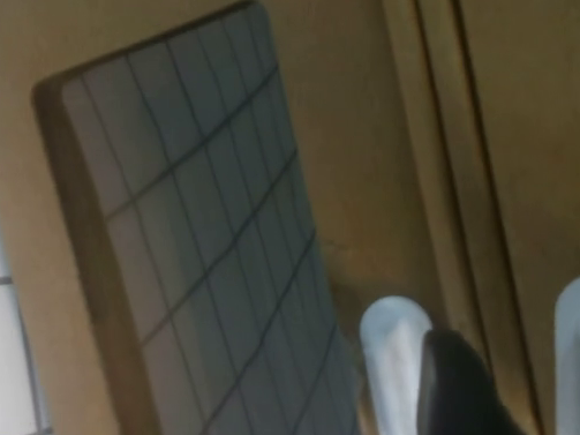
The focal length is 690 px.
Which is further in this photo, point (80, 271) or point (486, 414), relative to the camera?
point (80, 271)

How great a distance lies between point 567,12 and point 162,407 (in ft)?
0.462

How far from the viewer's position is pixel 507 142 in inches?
5.04

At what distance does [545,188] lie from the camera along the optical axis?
12.6cm

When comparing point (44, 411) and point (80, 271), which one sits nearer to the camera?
point (80, 271)

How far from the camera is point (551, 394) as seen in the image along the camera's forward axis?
0.133 meters

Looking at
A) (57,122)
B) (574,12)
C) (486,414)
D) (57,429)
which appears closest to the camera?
(486,414)

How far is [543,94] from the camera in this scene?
0.405ft

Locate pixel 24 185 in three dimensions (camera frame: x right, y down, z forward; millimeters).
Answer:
(-74, -9, 196)

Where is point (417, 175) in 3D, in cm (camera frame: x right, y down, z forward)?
(2.6, -0.8, 14.1)

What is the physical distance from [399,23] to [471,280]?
0.169 ft

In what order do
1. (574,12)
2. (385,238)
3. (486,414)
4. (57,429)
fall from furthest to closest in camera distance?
(57,429)
(385,238)
(574,12)
(486,414)

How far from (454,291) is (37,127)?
0.119m

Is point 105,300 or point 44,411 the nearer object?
point 105,300

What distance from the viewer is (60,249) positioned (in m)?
0.194

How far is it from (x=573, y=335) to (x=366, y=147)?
5.4 centimetres

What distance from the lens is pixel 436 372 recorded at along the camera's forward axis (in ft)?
0.326

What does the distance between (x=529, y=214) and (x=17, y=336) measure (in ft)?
0.521

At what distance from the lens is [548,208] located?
0.126 metres

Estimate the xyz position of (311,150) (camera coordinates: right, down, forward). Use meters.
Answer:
(0.005, -0.015, 0.153)

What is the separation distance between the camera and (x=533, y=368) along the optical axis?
134 mm

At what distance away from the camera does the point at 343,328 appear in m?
0.156
